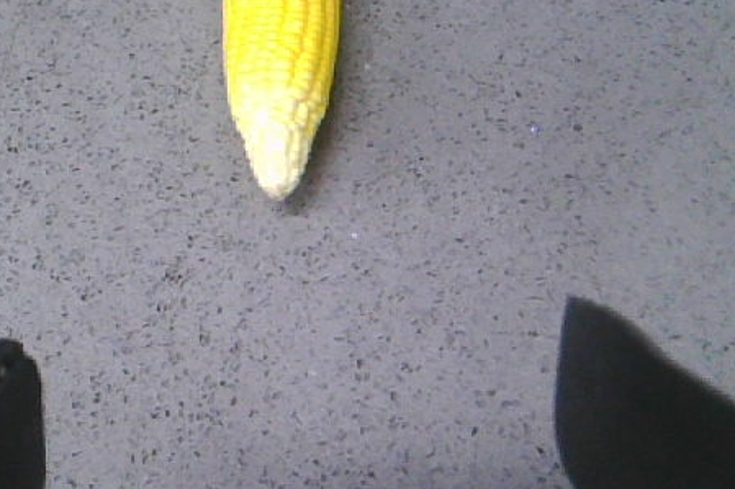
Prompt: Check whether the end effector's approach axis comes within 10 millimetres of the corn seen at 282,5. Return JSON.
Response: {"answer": false}

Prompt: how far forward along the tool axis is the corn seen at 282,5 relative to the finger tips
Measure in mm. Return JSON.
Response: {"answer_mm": 207}

